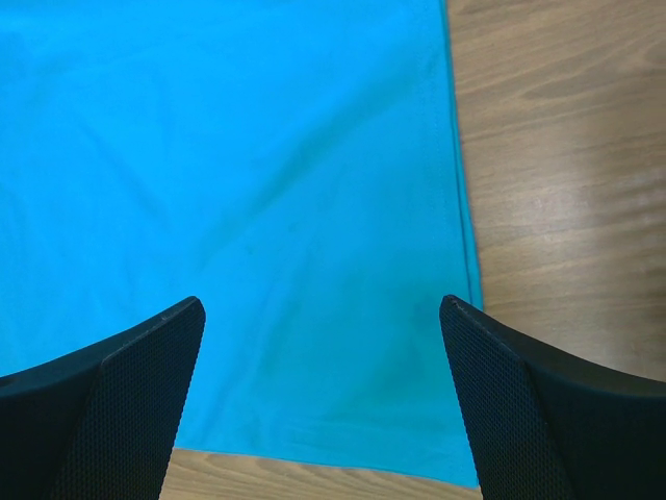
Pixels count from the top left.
So how far away from us is the spot at pixel x=24, y=434 in this picture?
[A] 3 centimeters
[B] 25 centimeters
[C] 13 centimeters
[D] 6 centimeters
Answer:
[D]
Is the spot at pixel x=573, y=158 more remote from the camera than the spot at pixel x=171, y=173?
[A] No
[B] Yes
Answer:
[A]
Pick the farther one: the spot at pixel x=468, y=267 or the spot at pixel x=245, y=266.
[A] the spot at pixel x=245, y=266
[B] the spot at pixel x=468, y=267
Answer:
[A]
checking depth order, the spot at pixel x=560, y=433 or the spot at pixel x=328, y=327 nearer the camera?
[A] the spot at pixel x=328, y=327
[B] the spot at pixel x=560, y=433
Answer:
[B]
Could you work out the distance between the spot at pixel x=560, y=433 and the spot at pixel x=328, y=327?
[A] 20 centimeters
[B] 37 centimeters
Answer:
[A]
Please determine how far apart the spot at pixel x=171, y=173 and the spot at pixel x=468, y=267 are.
[A] 23 centimeters
[B] 46 centimeters
[C] 90 centimeters
Answer:
[A]
